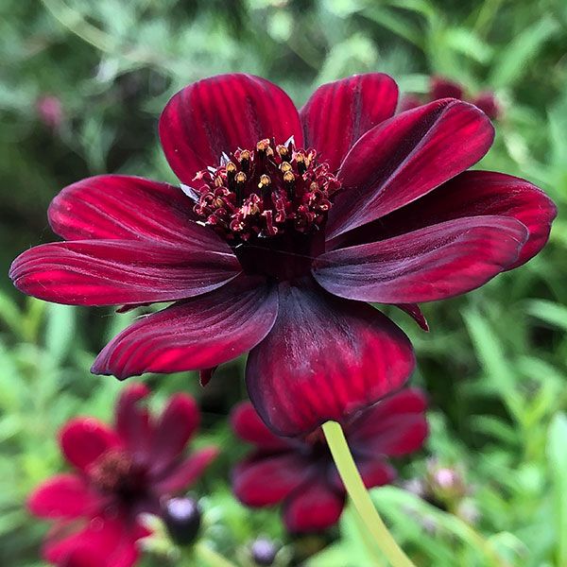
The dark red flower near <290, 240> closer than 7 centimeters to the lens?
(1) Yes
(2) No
2
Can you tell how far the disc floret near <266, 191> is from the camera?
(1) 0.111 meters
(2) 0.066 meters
1
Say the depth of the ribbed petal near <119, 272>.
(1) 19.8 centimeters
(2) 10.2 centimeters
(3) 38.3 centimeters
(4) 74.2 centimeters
2
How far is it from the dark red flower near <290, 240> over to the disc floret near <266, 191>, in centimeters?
0.6 centimeters
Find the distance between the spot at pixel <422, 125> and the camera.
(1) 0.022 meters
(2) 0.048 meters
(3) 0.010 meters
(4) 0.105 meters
4
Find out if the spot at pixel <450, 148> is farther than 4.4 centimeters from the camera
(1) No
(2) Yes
2
